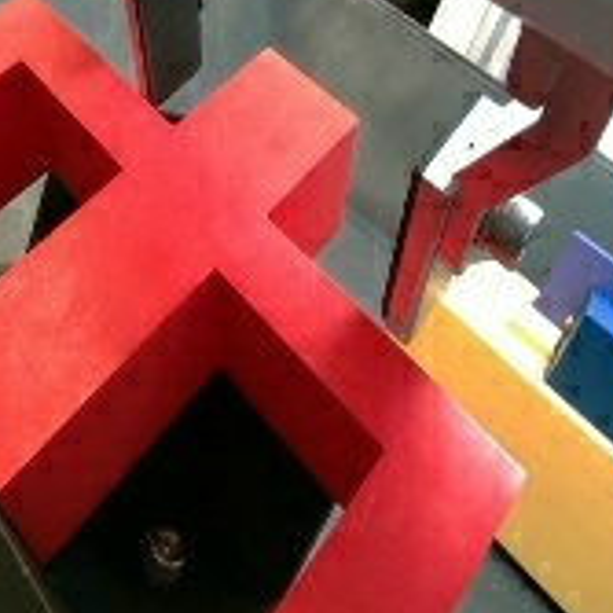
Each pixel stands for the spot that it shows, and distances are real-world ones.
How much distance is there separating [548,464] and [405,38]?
0.410 m

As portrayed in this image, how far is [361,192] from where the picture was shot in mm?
577

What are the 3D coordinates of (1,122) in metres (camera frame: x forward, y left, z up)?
(0.143, 0.081, 0.037)

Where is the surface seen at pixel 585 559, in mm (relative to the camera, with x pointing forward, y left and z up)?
(236, -108, -74)

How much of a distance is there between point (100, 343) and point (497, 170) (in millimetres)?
74

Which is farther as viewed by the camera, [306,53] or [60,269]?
[306,53]

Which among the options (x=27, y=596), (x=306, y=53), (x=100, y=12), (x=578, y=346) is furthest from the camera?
(x=306, y=53)

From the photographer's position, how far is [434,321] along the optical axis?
256 millimetres

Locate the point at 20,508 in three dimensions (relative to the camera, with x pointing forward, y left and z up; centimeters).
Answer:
(9.8, 5.1, -2.7)

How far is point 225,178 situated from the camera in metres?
0.127

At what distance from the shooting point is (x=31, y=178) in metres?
0.157

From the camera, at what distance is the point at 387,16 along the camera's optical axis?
1.899ft

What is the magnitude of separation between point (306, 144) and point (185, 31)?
0.052 meters

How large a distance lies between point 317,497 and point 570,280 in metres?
0.283

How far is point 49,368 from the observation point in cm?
10.2

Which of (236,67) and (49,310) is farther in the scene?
(236,67)

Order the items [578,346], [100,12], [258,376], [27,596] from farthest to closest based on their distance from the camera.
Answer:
1. [100,12]
2. [578,346]
3. [258,376]
4. [27,596]

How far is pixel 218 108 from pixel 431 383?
7.0 cm

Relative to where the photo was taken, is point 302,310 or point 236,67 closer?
point 302,310

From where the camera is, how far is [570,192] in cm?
50.5

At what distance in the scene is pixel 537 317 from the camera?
0.362 m

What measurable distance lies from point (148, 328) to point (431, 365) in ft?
0.568

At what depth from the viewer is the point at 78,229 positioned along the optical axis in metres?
0.117
